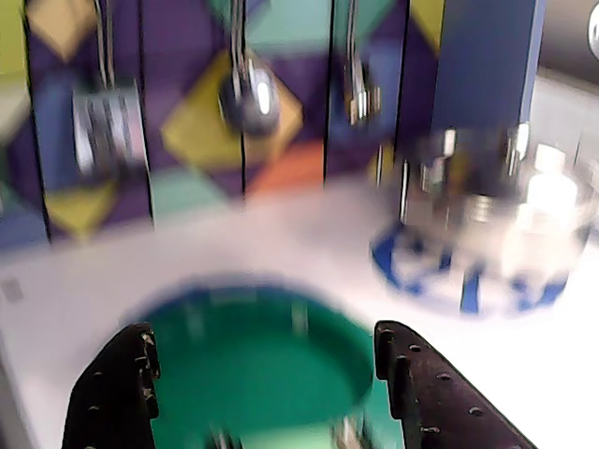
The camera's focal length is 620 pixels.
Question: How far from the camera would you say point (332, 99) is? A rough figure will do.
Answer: 377 mm

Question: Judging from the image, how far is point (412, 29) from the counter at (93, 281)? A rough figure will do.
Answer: 243 mm

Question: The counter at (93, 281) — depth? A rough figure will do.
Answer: 295 mm

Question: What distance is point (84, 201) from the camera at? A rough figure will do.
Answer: 321 mm

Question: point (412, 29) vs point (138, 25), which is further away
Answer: point (412, 29)

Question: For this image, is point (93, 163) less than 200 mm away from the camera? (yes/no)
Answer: no

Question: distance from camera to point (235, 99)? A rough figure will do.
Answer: 331 mm

